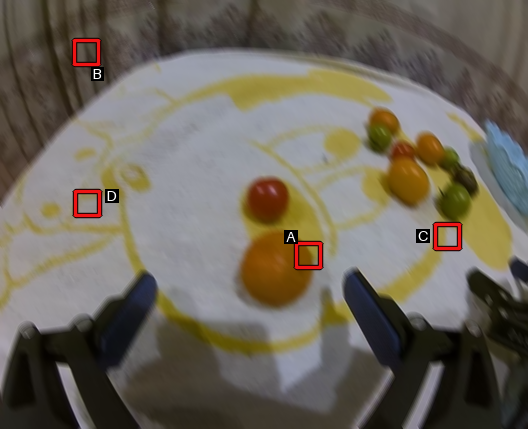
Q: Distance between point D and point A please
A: 167 millimeters.
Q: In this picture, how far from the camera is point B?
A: 295 millimeters.
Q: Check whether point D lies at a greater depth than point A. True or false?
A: True.
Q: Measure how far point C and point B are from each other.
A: 672 millimeters.
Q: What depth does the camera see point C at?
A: 164 millimeters.
